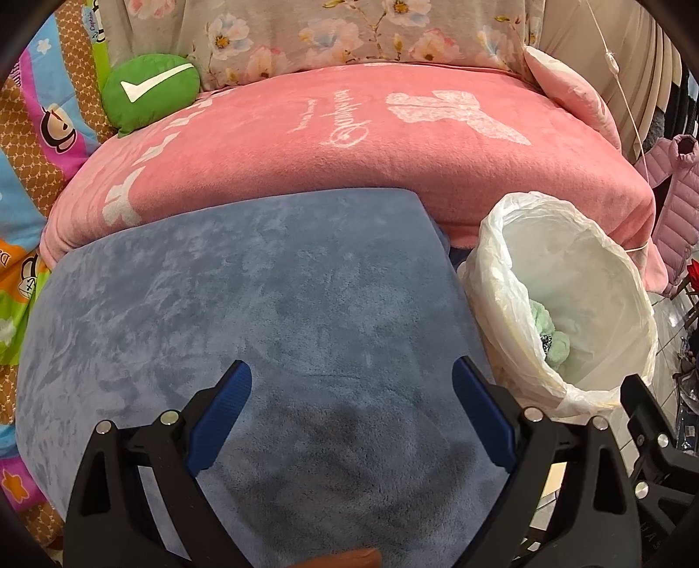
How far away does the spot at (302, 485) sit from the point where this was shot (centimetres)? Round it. Somewhere near 14 cm.
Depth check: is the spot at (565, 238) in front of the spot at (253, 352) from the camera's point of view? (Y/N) N
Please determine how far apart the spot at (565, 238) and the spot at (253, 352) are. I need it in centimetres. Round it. The distance is about 39 cm.
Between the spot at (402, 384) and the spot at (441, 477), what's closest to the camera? It looks like the spot at (441, 477) is nearer.
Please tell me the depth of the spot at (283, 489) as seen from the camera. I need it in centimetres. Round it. 14 cm.
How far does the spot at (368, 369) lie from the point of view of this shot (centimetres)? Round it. 19 cm, roughly.
